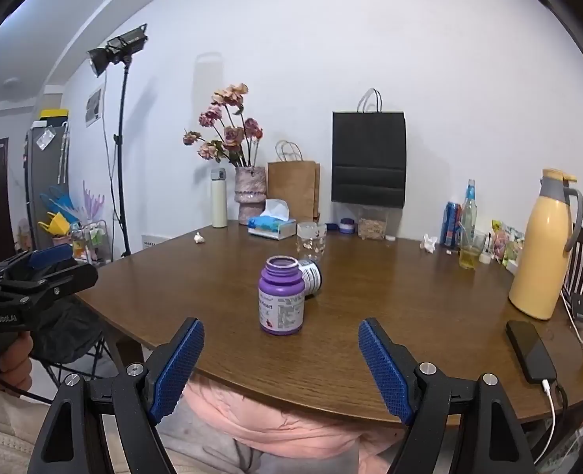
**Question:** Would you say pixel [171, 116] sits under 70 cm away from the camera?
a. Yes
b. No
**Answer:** b. No

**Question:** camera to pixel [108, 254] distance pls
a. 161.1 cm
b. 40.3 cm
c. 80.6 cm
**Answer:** a. 161.1 cm

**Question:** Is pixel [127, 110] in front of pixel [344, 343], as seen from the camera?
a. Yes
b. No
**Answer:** b. No

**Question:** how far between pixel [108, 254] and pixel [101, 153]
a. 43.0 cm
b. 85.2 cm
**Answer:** b. 85.2 cm

